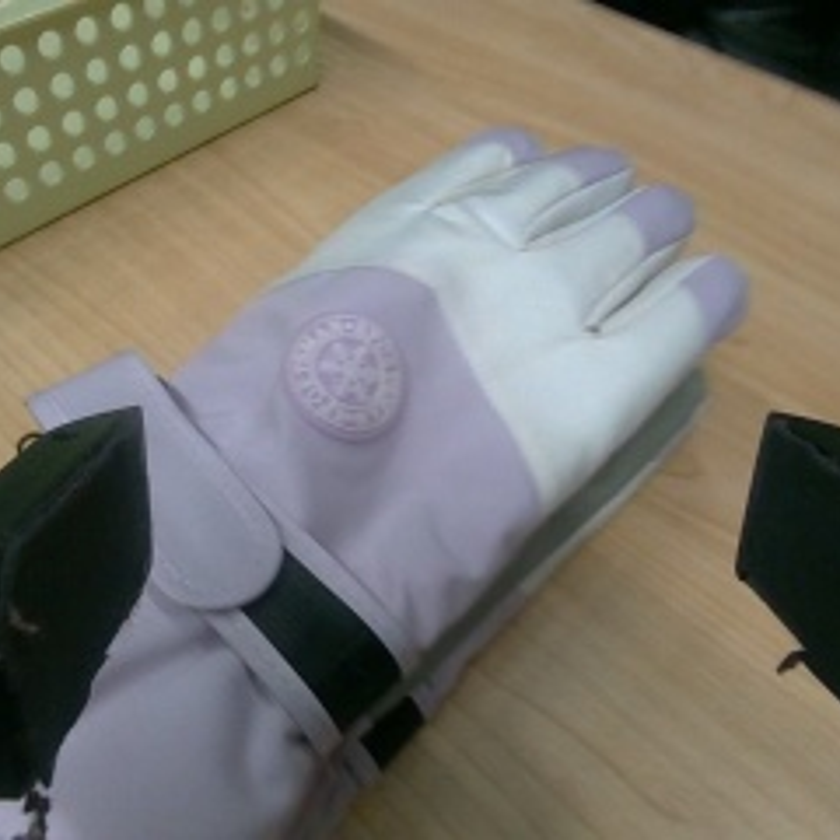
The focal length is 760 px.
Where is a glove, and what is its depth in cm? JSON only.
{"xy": [411, 404], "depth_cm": 17.3}
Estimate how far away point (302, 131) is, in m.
0.36
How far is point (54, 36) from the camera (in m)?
0.27
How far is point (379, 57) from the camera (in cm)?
40.0
